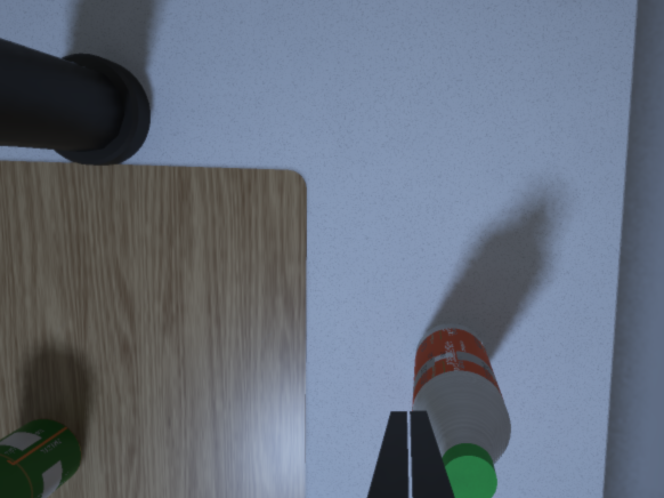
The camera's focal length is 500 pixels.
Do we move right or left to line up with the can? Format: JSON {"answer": "left"}
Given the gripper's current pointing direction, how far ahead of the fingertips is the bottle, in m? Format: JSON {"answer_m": 0.141}
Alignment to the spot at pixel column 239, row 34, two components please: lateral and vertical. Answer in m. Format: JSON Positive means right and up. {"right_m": -0.139, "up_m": 0.181}
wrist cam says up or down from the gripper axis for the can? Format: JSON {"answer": "down"}
